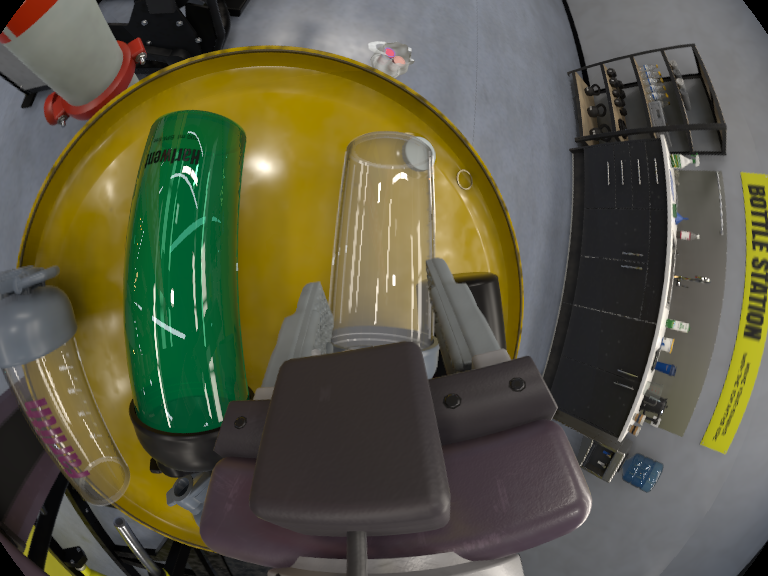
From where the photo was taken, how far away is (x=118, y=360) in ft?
0.507

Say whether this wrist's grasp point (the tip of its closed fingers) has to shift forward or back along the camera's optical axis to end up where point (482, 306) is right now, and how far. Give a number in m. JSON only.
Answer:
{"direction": "forward", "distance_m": 0.053}

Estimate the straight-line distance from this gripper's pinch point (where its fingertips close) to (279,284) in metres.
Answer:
0.098

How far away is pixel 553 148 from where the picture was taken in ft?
5.648

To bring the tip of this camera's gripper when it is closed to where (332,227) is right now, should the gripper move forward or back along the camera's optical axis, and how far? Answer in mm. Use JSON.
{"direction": "forward", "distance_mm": 69}

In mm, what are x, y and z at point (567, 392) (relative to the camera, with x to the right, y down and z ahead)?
(1446, 824, 1747)

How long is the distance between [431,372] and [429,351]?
18 millimetres

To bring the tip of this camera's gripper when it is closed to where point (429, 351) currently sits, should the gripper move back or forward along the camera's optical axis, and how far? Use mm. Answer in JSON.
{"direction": "forward", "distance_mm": 21}

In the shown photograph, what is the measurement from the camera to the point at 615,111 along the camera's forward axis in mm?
1494

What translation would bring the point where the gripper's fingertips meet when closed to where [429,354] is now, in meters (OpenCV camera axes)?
(0.034, 0.043, 0.021)

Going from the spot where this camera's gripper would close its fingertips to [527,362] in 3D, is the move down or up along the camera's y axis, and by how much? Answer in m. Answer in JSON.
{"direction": "down", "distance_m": 0.019}

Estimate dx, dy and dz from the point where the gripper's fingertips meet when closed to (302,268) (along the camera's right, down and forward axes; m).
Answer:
(-0.063, -0.018, 0.063)

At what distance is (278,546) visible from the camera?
37 millimetres

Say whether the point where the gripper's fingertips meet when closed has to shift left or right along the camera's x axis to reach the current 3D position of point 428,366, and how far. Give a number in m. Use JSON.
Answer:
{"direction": "right", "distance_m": 0.034}

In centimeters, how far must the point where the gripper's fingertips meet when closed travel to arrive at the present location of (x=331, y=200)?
10.7

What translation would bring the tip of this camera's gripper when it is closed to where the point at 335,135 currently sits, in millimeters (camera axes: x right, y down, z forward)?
(-38, -134, 55)

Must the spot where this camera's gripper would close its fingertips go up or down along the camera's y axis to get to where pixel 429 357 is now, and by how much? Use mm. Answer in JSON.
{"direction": "down", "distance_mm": 45}

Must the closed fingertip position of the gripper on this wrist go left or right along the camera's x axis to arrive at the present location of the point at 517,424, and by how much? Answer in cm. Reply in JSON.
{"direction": "right", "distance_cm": 3.6}
